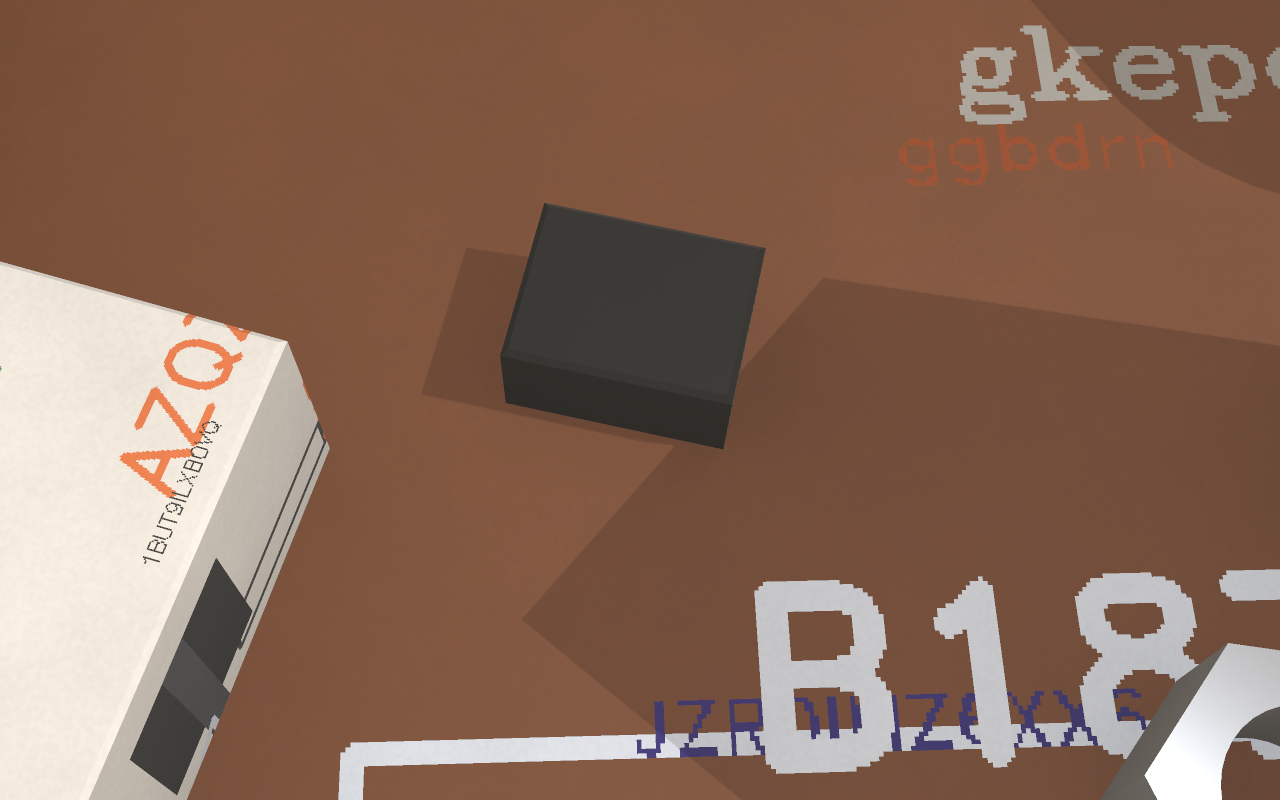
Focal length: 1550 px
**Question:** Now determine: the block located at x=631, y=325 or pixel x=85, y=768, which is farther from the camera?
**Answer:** block located at x=631, y=325

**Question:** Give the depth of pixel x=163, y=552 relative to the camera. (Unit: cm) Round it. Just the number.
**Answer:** 19

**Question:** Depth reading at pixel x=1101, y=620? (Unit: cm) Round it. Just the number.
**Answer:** 23

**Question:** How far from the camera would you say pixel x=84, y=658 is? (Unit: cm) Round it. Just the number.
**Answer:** 18

